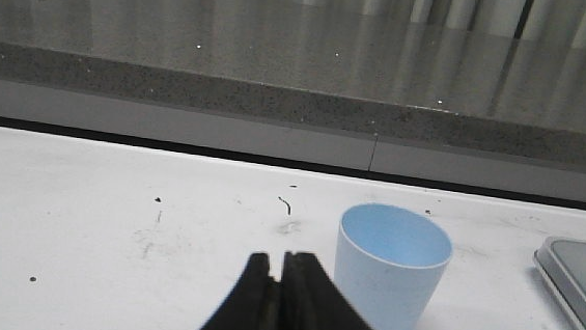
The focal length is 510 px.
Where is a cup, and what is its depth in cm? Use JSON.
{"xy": [393, 252], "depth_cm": 37.8}
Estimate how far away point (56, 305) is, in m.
0.346
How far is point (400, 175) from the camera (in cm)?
59.3
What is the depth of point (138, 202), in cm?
47.5
